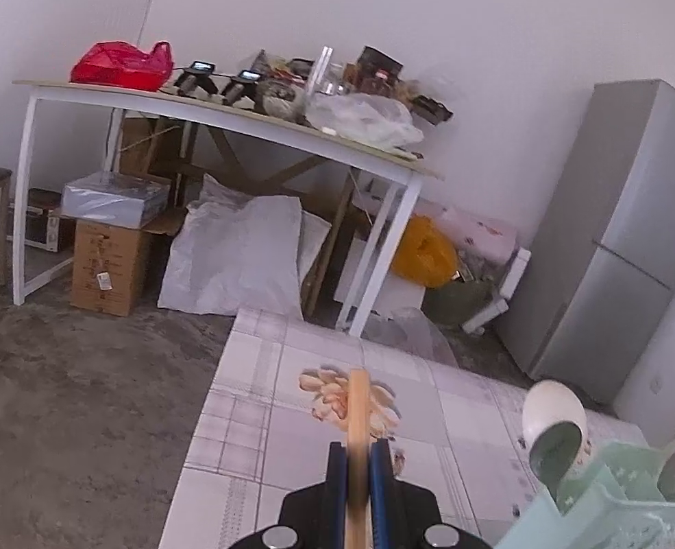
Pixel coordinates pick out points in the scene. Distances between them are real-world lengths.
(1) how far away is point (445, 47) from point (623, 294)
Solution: 1.50 m
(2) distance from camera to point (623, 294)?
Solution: 1.65 m
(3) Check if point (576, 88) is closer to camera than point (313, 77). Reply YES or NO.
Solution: NO
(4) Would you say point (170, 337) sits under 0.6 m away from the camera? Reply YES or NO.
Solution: NO
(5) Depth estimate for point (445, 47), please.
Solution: 1.93 m
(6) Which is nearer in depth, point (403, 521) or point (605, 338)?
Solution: point (403, 521)
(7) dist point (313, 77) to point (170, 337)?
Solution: 0.97 m
